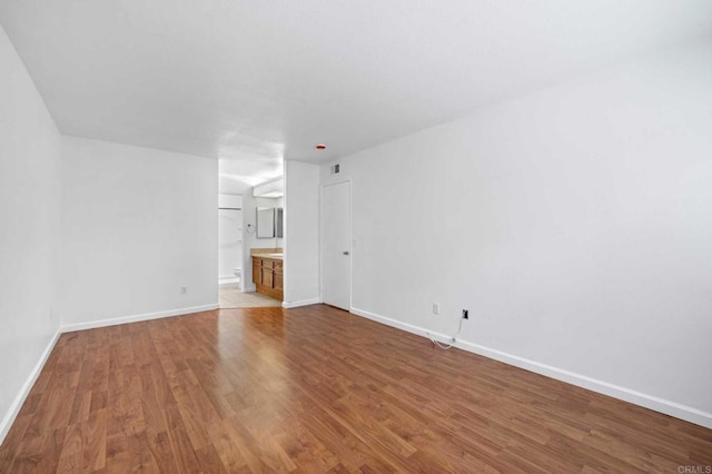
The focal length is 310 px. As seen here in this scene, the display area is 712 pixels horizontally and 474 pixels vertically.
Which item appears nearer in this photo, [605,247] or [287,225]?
[605,247]

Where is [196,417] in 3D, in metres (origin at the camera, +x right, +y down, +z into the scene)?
(-1.08, 1.22, 2.12)

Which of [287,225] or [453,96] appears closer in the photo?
[453,96]

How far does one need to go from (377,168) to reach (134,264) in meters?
3.67

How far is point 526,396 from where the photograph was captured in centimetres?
240

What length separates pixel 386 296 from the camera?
4270 mm

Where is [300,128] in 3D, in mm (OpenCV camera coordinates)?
(-641, -1263, 3643)

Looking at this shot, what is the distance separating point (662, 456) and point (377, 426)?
63.6 inches

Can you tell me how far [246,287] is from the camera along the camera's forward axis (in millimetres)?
6855

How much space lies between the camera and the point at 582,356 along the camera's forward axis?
254 cm

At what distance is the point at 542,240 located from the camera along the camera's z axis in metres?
2.76

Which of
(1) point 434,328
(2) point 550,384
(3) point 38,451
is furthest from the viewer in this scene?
(1) point 434,328

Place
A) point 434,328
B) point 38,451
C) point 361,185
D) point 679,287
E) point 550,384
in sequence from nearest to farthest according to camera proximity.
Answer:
point 38,451
point 679,287
point 550,384
point 434,328
point 361,185

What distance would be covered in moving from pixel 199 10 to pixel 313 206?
12.5 ft

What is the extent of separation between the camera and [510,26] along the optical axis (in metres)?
1.90

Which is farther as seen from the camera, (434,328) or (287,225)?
(287,225)

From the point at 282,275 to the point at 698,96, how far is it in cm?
534

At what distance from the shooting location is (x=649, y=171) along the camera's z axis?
2234 mm

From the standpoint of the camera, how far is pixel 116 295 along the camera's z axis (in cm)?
426

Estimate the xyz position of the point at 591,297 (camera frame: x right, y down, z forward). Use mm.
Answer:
(1869, 482, 2484)

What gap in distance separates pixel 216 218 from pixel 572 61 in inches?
189

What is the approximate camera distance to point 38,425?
2.04 meters

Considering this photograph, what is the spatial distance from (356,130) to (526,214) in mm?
2084
